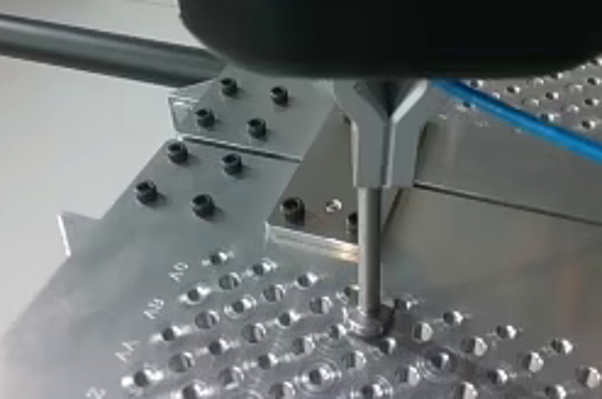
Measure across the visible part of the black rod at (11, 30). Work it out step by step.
True size ≈ 2.8 cm
Opposite edges: (8, 55), (14, 17)
Size in the image = √((14 − 8)² + (55 − 17)²) = 38 px
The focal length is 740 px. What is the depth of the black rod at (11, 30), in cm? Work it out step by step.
Distance = focal length × true size ÷ size in the image = 740 × 2.8 ÷ 38 = 54.5 cm
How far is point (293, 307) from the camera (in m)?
0.292
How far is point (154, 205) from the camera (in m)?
0.343
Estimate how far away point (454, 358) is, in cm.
27.0
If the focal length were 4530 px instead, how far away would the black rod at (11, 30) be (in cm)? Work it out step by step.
Distance = focal length × true size ÷ size in the image = 4530 × 2.8 ÷ 38 = 333.8 cm
